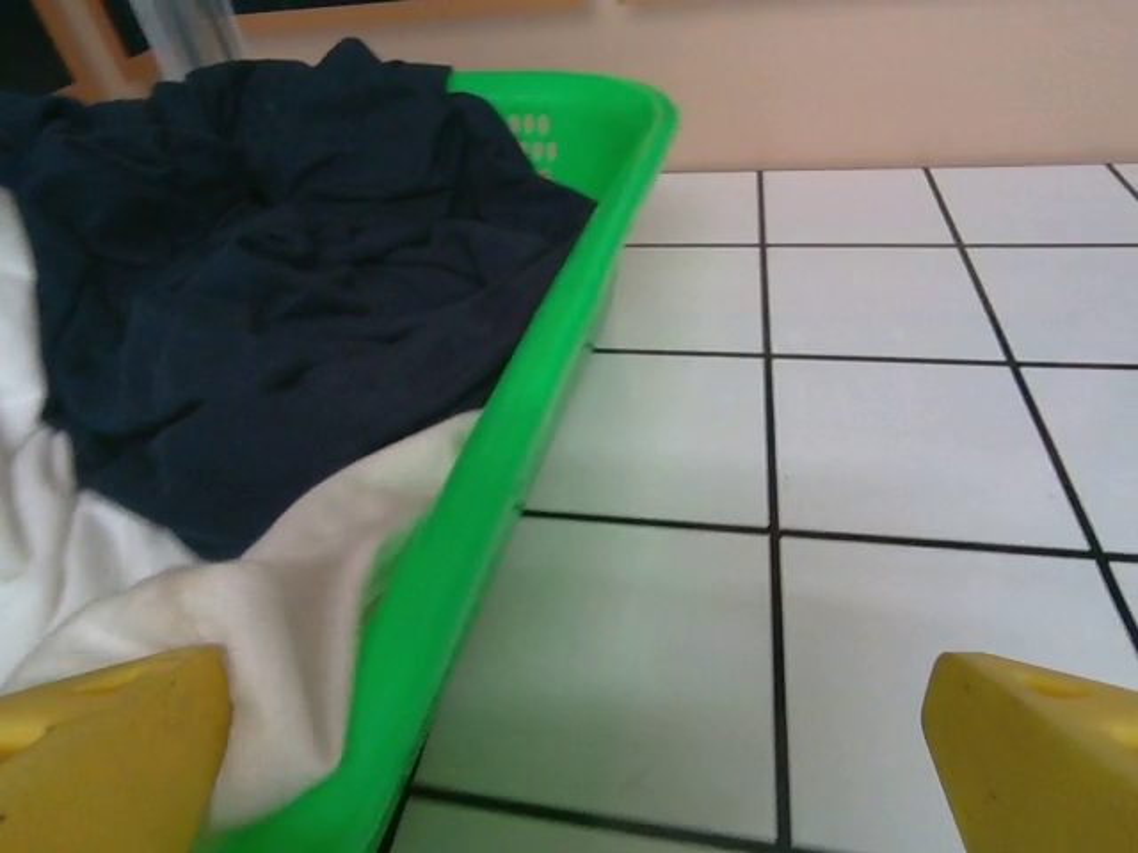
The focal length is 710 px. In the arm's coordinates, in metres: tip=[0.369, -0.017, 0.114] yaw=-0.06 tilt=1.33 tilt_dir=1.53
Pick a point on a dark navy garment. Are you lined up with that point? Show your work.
Dark navy garment: pixel (267, 267)
Spot straight below the gripper: below the picture
Gap right in the picture ≈ -0.096 m
Gap up in the picture ≈ 0.152 m
Picture right, in the arm's axes = (cos(yaw), sin(yaw)) = (cos(-0.06), sin(-0.06)) = (0.998, -0.060)
Picture up, in the arm's axes = (-sin(yaw), cos(yaw)) = (0.060, 0.998)
Move = gap right × picture right + gap up × picture up = -0.096 × (0.998, -0.060) + 0.152 × (0.060, 0.998) = (-0.087, 0.157) m
Goal = tip + move = (0.369, -0.017) + (-0.087, 0.157) = (0.282, 0.140) m
Distance to move = √((-0.087)² + 0.157²) = 0.179 m
Lined up (within 0.02 m)? 0.179 ≥ 0.02, so no
